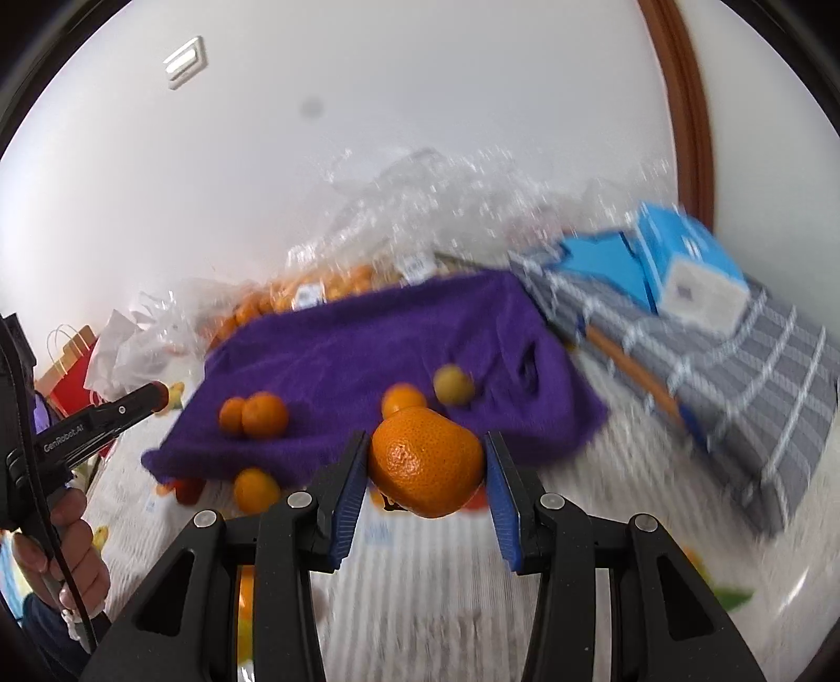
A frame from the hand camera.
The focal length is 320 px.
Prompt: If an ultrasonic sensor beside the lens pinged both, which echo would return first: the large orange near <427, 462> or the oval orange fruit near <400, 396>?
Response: the large orange

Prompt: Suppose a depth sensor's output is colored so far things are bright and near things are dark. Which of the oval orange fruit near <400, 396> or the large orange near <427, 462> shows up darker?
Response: the large orange

